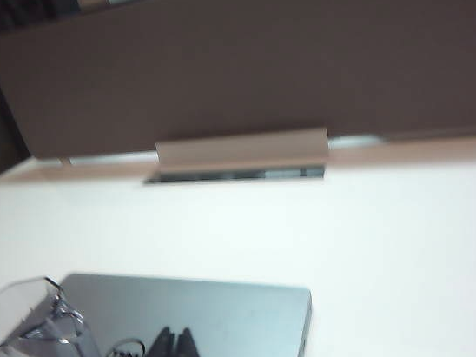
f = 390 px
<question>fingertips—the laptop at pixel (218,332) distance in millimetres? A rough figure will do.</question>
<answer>About 303 millimeters</answer>
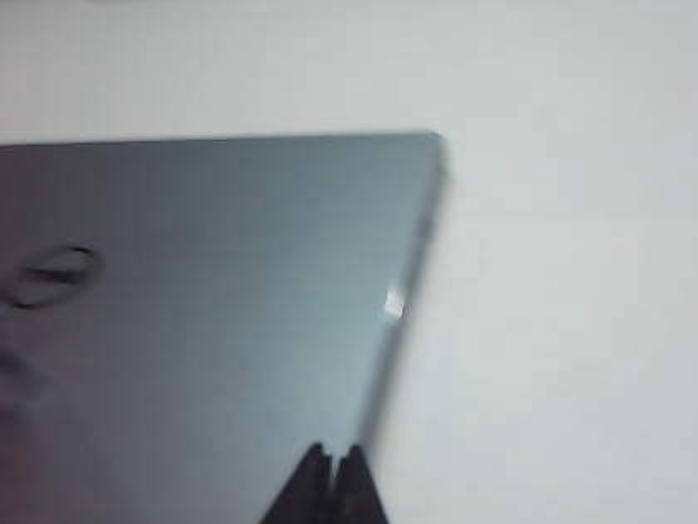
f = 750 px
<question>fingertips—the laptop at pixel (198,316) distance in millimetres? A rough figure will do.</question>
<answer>About 220 millimeters</answer>
